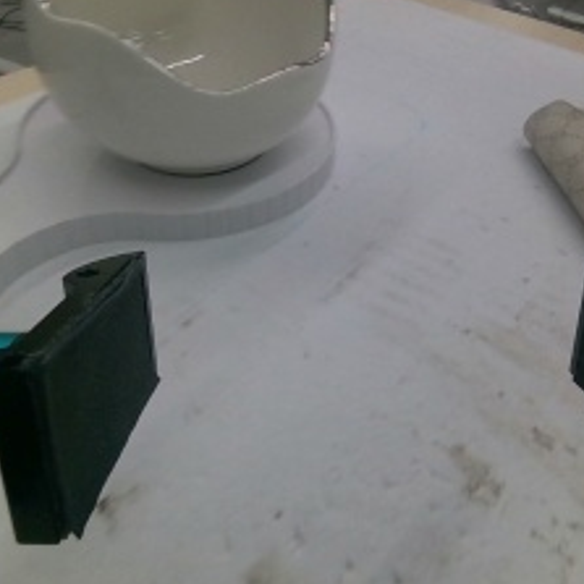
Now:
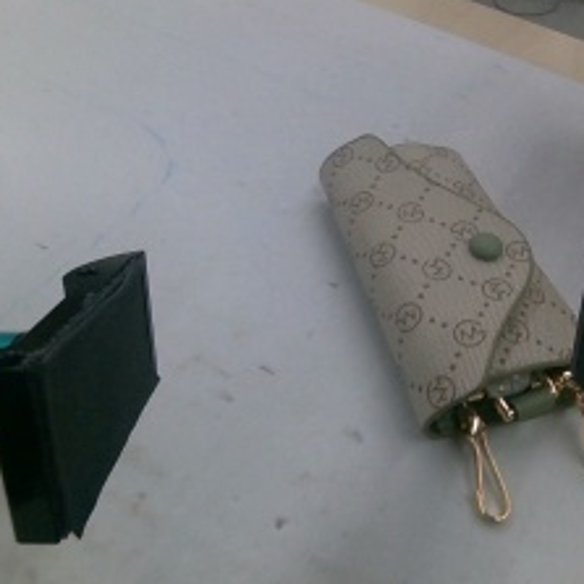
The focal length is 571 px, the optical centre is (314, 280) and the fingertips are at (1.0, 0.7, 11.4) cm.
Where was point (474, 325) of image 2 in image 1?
out of view
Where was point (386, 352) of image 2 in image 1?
[576, 215]
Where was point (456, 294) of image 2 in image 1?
out of view
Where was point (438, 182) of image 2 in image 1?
out of view
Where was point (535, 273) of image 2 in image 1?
out of view
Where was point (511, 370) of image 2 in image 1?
out of view
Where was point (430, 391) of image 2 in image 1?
out of view
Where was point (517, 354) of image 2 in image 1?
out of view
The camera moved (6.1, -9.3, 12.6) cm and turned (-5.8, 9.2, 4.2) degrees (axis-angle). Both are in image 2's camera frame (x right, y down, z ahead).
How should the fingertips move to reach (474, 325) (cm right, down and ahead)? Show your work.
Match in image 1: out of view, so can't triangulate
Estimated depth ≈ 15.5 cm
Right of the camera = (x - centre x) * depth / focal length = (474 - 314) * 15.5 / 571 = 4.3 cm
Down from the camera = (y - centre y) * depth / focal length = (325 - 280) * 15.5 / 571 = 1.2 cm
From the fingertips = (right, down, depth) - fingertips = (4.3, 1.2, 15.5) - (1.0, 0.7, 11.4) = (3.3, 0.5, 4.1) cm
Between the fingers? no
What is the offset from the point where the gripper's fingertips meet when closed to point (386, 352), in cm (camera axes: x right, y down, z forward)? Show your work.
Match in image 1: (576, 215)
Lens distortion: small
With the camera's turn undone = (576, 215) rotated by (5.8, -9.2, -4.2) degrees = (468, 146)
Shift in y = 146 - 352 = -206 px
Pixels from centre = 146 - 280 = -134 px
Depth = (focal length * move down - pixels from centre * move ahead) / shift = (571 * (-9.3) - (-134) * 12.6) / (-206) = (-5310.3 - (-1688.4)) / (-206) = -3621.9 / (-206) = 17.6 cm
Right of the camera = (x - centre x) * depth / focal length = (386 - 314) * 17.6 / 571 = 2.2 cm
Down from the camera = (y - centre y) * depth / focal length = (352 - 280) * 17.6 / 571 = 2.2 cm
From the fingertips = (right, down, depth) - fingertips = (2.2, 2.2, 17.6) - (1.0, 0.7, 11.4) = (1.2, 1.5, 6.2) cm
Between the fingers? no
